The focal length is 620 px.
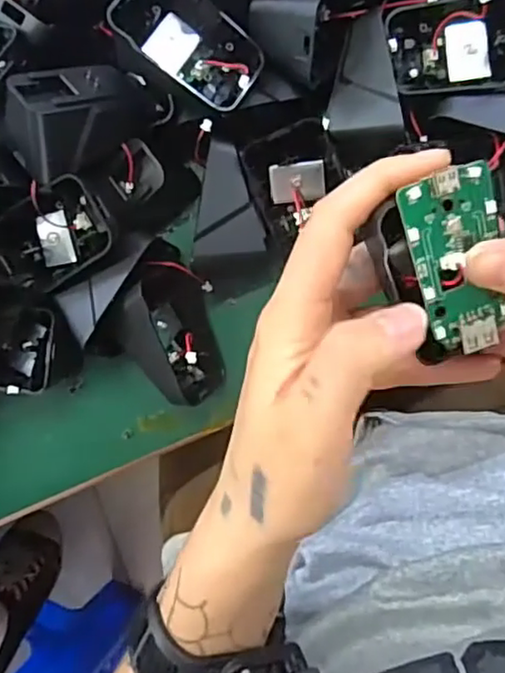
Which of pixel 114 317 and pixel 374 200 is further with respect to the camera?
pixel 114 317

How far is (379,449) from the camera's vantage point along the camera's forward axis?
15.47 inches

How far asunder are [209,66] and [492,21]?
14.1 cm

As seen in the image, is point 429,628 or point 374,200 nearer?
point 374,200

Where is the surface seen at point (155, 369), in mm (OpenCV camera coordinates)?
(-48, 15, 309)

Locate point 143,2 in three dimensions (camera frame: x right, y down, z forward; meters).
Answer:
(-0.050, -0.153, 0.268)

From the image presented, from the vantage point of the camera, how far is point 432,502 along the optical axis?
36.2cm

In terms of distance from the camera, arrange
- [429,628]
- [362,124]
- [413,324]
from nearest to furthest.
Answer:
1. [413,324]
2. [362,124]
3. [429,628]

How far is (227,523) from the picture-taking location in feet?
0.77

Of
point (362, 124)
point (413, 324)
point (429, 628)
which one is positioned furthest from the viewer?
point (429, 628)

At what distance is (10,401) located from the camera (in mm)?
366

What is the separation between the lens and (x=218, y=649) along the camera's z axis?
26.6 centimetres

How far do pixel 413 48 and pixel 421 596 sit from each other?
27.2 cm

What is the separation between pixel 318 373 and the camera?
0.20 meters

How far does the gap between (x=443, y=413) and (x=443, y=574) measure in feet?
0.38

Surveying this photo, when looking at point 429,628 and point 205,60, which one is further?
point 429,628

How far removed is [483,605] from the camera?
31.0 cm

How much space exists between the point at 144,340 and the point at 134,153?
9.5 centimetres

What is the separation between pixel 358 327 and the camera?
19.8cm

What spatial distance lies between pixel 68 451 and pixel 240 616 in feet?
0.52

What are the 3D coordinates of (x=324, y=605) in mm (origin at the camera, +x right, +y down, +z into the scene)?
(37, 137, 343)

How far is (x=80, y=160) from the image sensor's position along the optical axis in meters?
0.30

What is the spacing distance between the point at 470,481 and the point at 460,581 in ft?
0.23
